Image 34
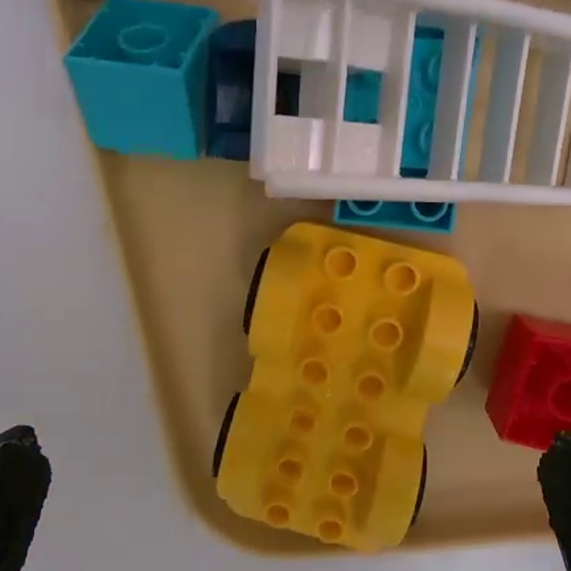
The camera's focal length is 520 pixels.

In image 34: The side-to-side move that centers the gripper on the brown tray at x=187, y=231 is 3.4 cm left.
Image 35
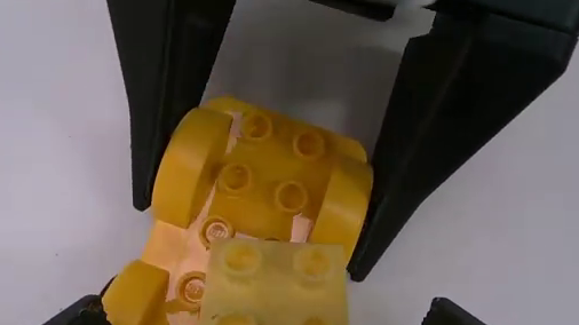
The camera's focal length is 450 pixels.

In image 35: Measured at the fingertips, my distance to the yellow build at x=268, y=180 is 4.2 cm.
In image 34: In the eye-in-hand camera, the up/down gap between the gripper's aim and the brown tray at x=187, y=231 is 1.0 cm up.
